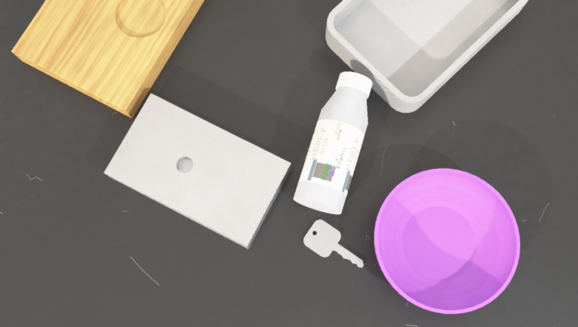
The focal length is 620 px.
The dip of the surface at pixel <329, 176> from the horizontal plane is 8 degrees.
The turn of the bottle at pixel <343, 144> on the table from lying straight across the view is 73 degrees.
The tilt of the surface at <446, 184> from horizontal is 43 degrees.
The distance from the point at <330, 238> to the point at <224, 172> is 4 in.
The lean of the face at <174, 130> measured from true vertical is 90 degrees.
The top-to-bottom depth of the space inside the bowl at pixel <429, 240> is 1 in.
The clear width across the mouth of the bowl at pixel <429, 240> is 4 in.
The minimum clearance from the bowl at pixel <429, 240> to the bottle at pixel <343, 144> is 1 in.
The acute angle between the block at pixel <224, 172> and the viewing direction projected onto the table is 61 degrees.
